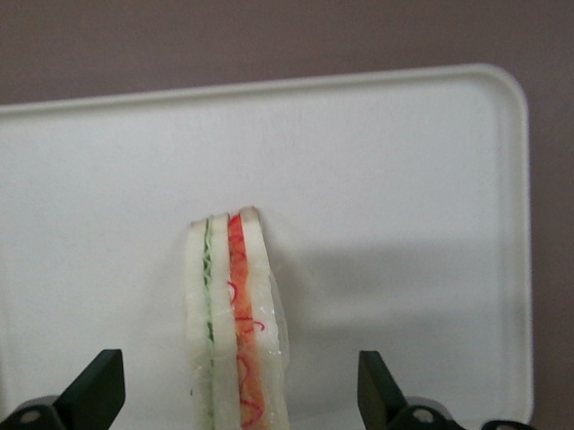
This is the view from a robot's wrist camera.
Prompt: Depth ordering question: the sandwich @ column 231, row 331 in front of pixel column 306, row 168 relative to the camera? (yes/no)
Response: Yes

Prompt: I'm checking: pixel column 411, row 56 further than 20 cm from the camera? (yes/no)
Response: Yes

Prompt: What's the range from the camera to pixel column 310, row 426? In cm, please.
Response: 28.4 cm

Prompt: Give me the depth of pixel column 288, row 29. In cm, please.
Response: 26.6 cm

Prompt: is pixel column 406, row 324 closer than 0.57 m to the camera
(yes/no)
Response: Yes

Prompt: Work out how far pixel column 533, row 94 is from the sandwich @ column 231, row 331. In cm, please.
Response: 25.3 cm

